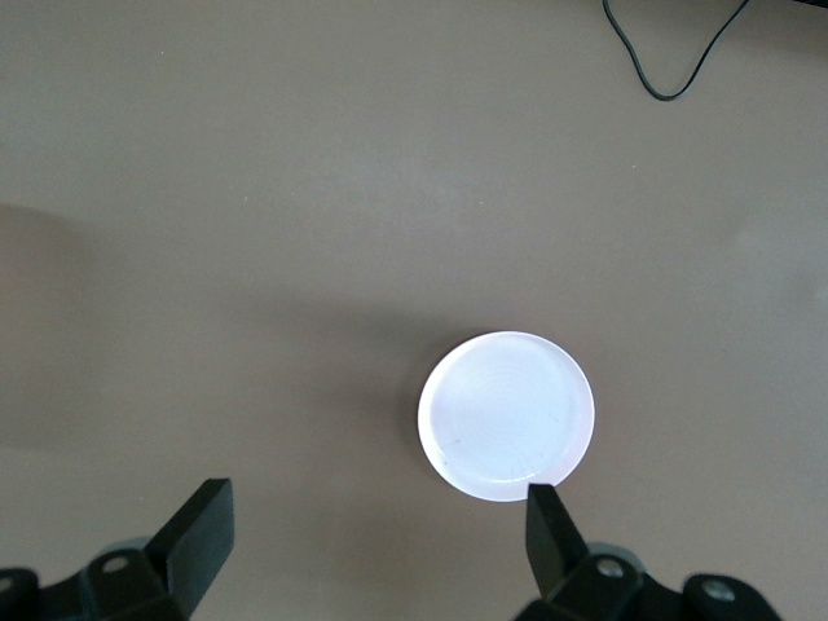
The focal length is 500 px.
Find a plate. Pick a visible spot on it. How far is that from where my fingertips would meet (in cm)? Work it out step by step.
Where the fingertips would meet: at (384, 494), depth ≈ 16.4 cm
Plate: at (507, 408), depth ≈ 53.3 cm
Ahead = object depth - fingertip depth = 53.3 - 16.4 = 36.9 cm
Right of the fingertips ≈ 10.7 cm
Down from the fingertips ≈ 4.2 cm
Total distance = sqrt(ahead^2 + right^2 + down^2) = sqrt(36.9^2 + 10.7^2 + 4.2^2) = 38.6 cm
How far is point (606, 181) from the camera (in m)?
0.511
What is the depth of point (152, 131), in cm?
50.2
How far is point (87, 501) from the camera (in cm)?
55.2
